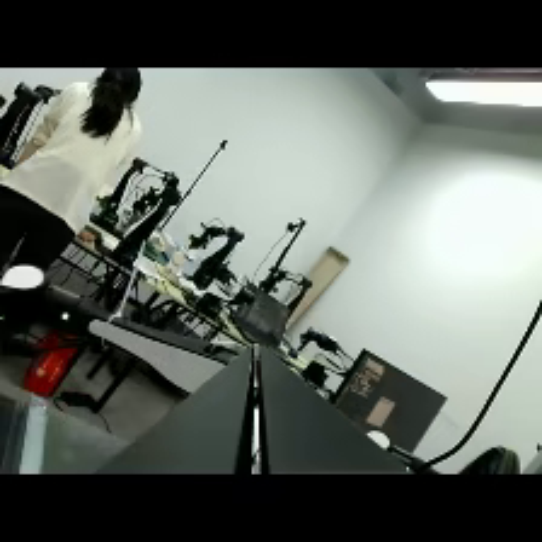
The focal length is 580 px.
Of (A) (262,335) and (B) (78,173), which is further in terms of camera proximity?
(A) (262,335)

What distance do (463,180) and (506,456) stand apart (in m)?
2.744

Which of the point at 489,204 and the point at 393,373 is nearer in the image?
the point at 393,373

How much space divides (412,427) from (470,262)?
2590mm

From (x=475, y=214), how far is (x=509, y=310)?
3.130 ft

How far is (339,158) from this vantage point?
5185 mm

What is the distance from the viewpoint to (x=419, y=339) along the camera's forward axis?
13.726 ft

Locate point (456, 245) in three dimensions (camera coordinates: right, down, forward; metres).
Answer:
(1.538, -0.262, 4.392)

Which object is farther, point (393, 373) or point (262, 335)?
point (262, 335)

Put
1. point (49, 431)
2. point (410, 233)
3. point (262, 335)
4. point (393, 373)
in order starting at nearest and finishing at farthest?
1. point (49, 431)
2. point (393, 373)
3. point (262, 335)
4. point (410, 233)

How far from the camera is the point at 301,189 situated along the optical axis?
16.774 feet

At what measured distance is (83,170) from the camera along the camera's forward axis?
90.20 inches

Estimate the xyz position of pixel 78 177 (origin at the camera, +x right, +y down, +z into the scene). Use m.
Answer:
(-0.682, -0.403, 2.281)

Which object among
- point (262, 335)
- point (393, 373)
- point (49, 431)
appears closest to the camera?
point (49, 431)

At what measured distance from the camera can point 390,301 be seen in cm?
458.9

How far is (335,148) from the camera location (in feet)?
16.860

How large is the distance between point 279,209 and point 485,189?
167.0cm

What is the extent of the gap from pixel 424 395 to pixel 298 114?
3.490 metres

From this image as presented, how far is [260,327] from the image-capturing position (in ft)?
11.292

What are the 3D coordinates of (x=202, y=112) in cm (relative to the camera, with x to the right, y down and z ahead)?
(-39.3, -130.7, 452.1)

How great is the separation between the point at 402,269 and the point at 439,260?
329mm

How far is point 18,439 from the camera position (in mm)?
1032

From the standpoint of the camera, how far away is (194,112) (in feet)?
14.750
